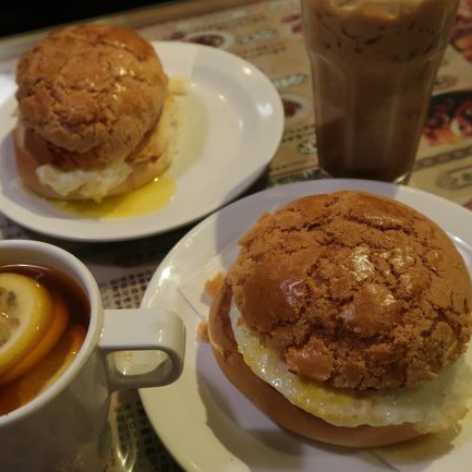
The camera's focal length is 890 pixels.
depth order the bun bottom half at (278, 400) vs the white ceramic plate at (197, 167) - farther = white ceramic plate
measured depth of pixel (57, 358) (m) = 0.327
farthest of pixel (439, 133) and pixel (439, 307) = pixel (439, 133)
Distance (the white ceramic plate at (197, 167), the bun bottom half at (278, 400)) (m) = 0.176
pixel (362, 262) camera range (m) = 0.344
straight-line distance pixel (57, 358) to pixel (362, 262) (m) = 0.121
